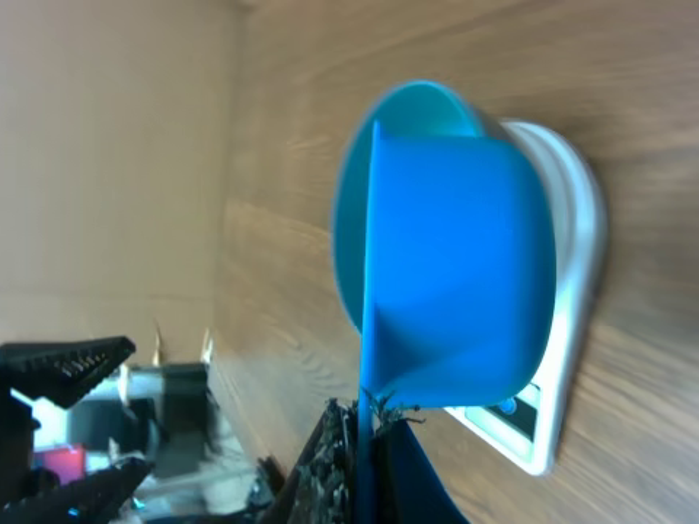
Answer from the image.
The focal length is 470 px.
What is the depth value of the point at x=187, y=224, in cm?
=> 100.7 cm
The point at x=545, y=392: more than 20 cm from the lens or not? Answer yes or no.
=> yes
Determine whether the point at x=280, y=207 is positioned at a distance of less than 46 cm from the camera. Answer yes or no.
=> no
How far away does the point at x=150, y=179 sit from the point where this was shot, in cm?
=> 95.3 cm
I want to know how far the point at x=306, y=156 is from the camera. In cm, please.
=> 67.4 cm
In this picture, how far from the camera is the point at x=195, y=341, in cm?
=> 106.4 cm
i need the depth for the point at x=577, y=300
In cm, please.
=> 27.2 cm
